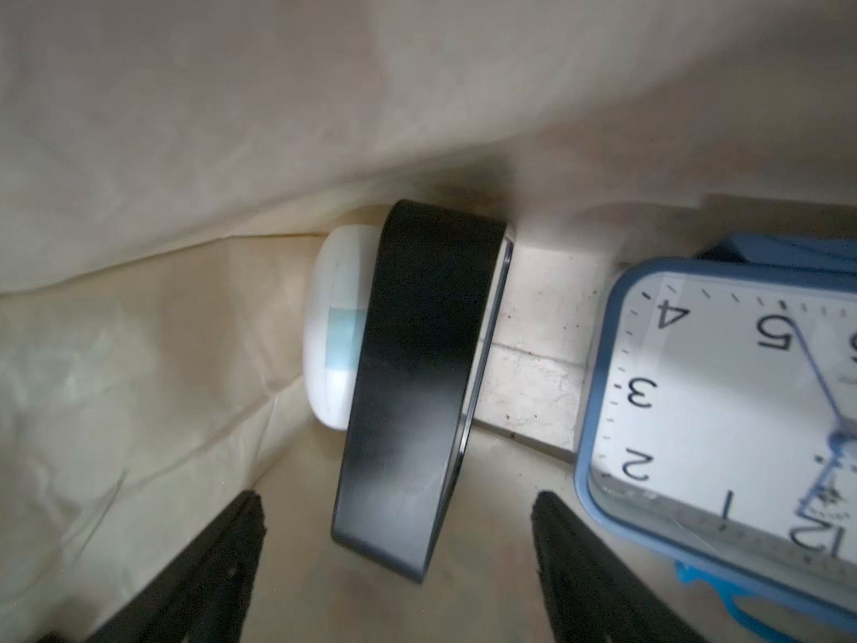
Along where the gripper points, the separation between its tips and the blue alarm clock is 26 mm.
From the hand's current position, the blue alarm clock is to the right.
